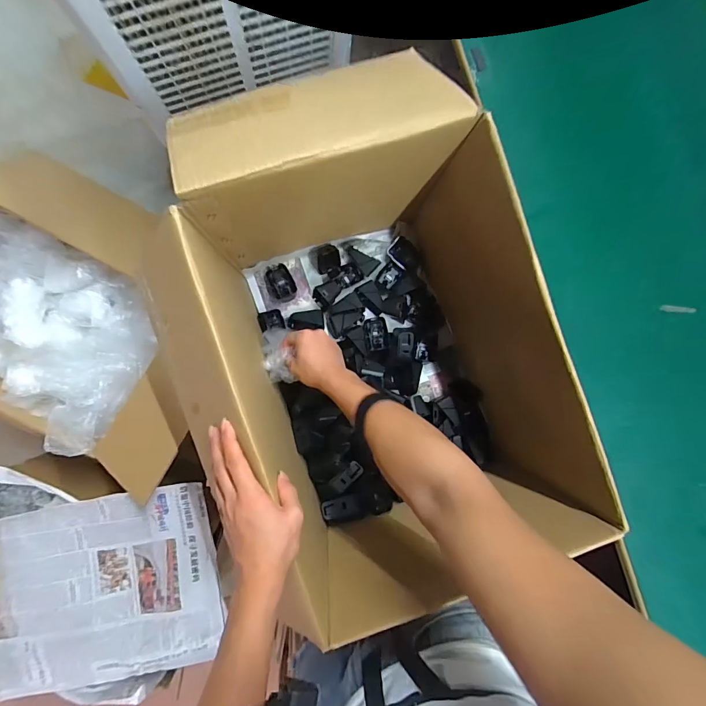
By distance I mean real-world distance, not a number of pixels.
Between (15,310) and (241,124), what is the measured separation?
762 mm

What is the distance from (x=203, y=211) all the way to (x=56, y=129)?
114.1 cm

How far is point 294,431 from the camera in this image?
2.306 feet

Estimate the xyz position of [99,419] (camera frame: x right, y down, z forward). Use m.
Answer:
(-0.565, 0.147, 0.848)

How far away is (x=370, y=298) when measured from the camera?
2.487 feet

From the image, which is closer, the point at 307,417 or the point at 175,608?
the point at 307,417

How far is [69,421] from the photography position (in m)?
0.829

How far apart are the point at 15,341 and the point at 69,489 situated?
39.1 centimetres

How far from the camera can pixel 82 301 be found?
0.869 m

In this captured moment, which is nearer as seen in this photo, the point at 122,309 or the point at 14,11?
the point at 122,309

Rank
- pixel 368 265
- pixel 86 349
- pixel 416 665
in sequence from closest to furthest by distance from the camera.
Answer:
1. pixel 416 665
2. pixel 368 265
3. pixel 86 349

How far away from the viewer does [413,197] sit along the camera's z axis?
2.053 feet

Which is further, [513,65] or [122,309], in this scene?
[122,309]

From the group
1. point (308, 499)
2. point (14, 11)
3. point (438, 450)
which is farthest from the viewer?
point (14, 11)

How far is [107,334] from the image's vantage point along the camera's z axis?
87.0 centimetres

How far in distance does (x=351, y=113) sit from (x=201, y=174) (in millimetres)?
189

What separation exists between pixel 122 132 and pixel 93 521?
1.091 meters

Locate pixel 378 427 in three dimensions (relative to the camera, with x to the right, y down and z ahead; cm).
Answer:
(2.9, 8.3, 42.6)

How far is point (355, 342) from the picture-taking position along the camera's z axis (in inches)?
29.84

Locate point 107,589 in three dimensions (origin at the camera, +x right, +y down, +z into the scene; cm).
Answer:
(-52.4, 50.5, 81.5)

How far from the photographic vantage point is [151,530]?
2.693 feet

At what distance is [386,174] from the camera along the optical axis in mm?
519

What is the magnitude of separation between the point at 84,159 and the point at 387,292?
1.105 m
